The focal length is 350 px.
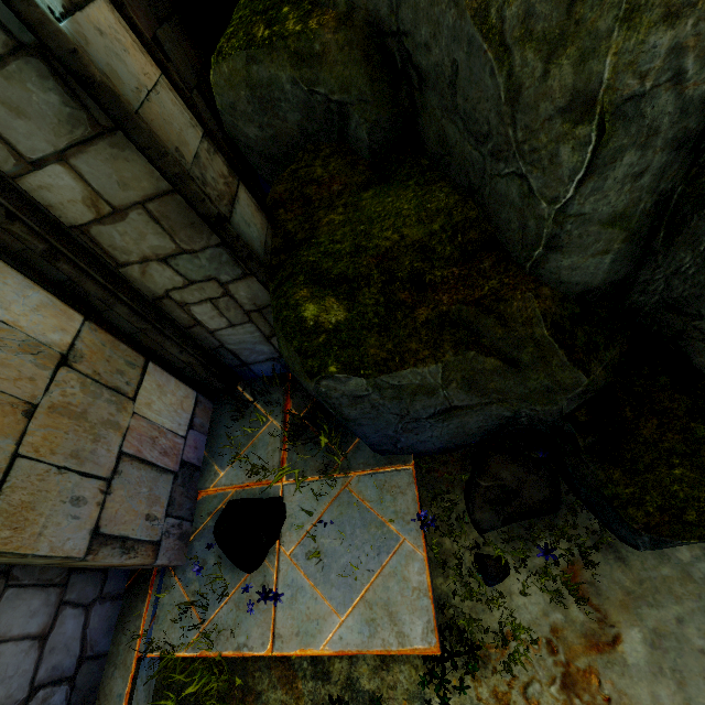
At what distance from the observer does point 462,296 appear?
214 centimetres

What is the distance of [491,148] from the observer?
1.87m

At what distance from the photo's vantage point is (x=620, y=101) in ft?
4.28

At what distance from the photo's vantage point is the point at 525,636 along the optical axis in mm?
2236

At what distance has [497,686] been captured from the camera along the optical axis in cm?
216

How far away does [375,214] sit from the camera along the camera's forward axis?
8.09ft

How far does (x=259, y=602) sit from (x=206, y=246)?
257cm

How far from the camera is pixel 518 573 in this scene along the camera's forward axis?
7.83 feet

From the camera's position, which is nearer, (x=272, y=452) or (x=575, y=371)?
(x=575, y=371)

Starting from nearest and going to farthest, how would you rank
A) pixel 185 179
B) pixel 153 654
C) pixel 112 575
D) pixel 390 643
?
1. pixel 185 179
2. pixel 390 643
3. pixel 153 654
4. pixel 112 575

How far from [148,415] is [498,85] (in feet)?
10.5

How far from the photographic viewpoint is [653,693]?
77.4 inches

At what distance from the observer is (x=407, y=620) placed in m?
2.31

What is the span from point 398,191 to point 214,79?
7.33 feet

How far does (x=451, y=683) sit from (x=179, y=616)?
2057mm

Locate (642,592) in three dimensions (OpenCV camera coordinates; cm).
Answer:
(180, 149, 219)

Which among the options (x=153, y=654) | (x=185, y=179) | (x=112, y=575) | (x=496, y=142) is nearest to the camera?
(x=496, y=142)

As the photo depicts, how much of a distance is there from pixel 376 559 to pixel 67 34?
3.30 m

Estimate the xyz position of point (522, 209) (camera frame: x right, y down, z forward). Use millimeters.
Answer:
(884, -741, 1831)

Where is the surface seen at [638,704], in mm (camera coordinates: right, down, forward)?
(1589, 1957, 1960)

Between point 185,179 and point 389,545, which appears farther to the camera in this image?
point 389,545

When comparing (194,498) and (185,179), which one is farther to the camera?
(194,498)

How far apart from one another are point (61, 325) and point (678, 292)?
3729 millimetres
